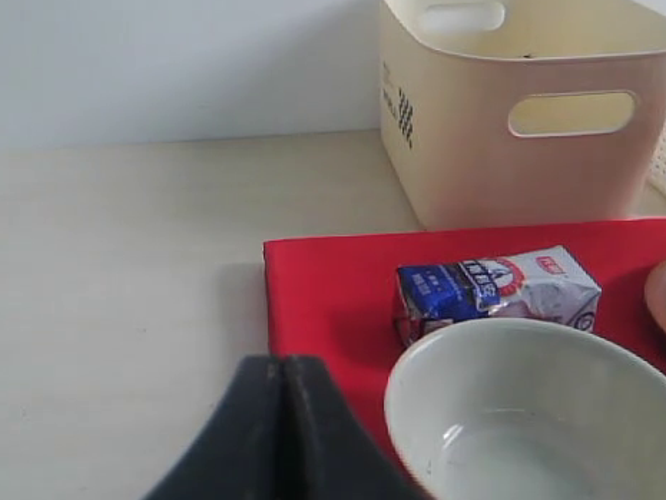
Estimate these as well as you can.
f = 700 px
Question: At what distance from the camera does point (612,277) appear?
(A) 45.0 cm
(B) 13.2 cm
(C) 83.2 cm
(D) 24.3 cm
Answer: (A) 45.0 cm

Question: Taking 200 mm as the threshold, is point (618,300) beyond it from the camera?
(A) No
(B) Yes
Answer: (B) Yes

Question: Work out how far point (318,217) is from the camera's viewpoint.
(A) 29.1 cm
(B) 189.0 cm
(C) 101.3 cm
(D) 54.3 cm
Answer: (D) 54.3 cm

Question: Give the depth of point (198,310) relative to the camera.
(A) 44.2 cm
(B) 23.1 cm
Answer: (A) 44.2 cm

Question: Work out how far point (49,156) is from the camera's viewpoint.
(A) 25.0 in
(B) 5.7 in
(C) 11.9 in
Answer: (A) 25.0 in

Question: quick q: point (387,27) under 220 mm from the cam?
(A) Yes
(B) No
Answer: (B) No

